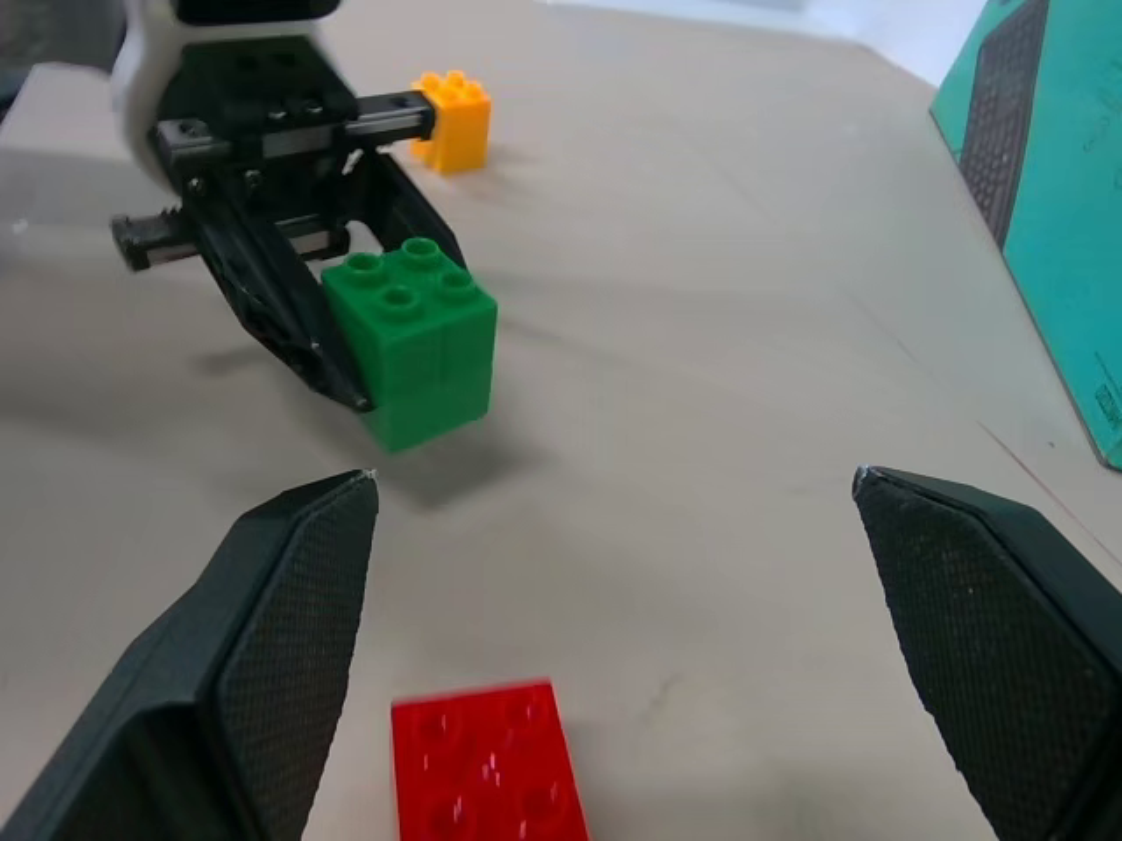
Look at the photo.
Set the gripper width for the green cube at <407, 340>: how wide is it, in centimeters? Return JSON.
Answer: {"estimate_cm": 4}
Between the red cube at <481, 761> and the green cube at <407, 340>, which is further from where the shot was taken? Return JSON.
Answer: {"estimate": "green cube"}
